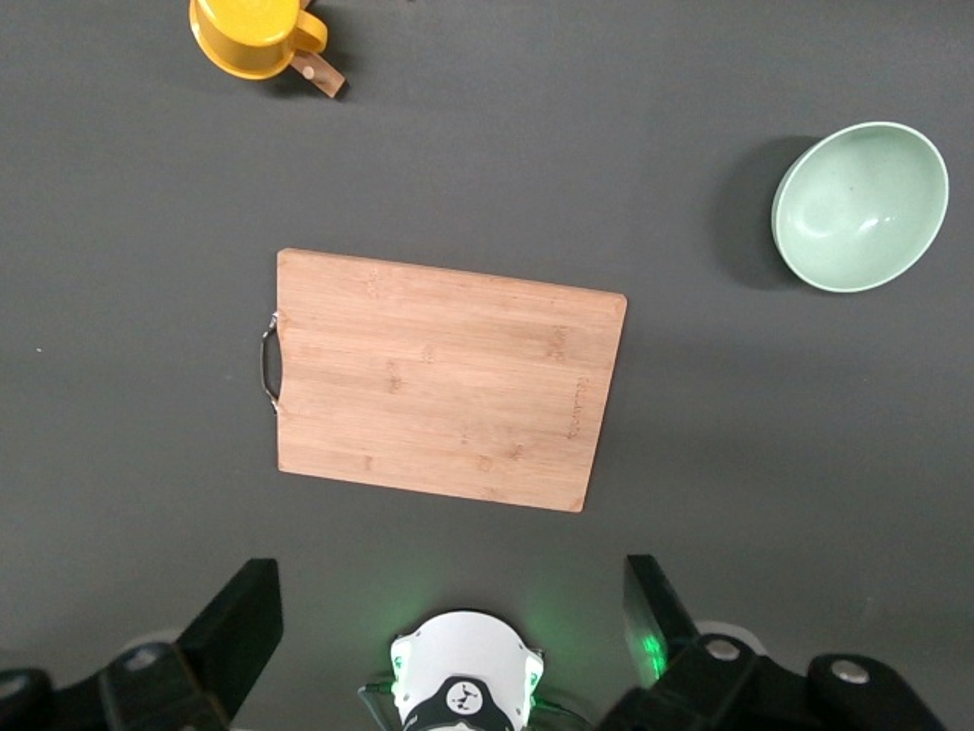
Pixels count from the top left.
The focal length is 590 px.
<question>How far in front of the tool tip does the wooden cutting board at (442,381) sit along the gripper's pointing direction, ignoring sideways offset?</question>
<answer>42.6 cm</answer>
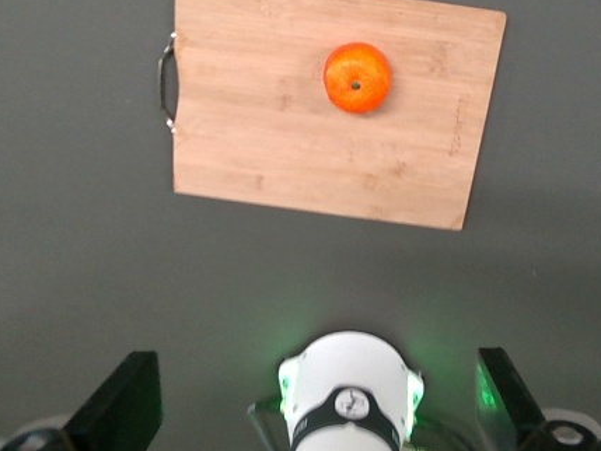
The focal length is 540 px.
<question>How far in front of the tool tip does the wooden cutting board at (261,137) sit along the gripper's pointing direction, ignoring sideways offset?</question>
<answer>43.2 cm</answer>
